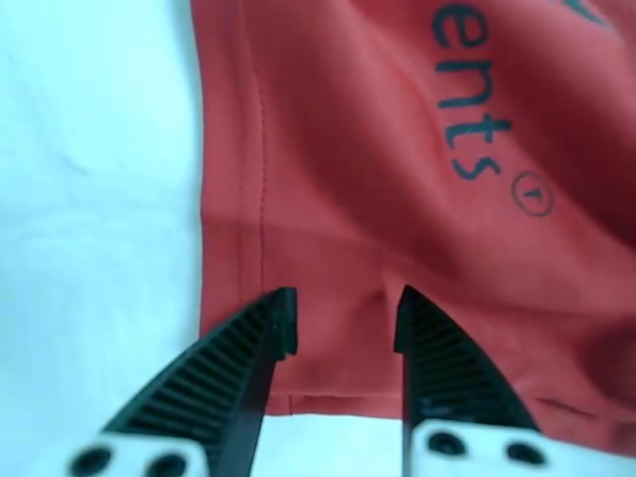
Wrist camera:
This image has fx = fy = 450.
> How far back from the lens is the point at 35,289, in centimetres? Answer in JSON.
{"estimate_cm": 14.5}
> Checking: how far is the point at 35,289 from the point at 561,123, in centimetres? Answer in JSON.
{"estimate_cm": 16.9}
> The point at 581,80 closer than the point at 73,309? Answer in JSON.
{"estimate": true}
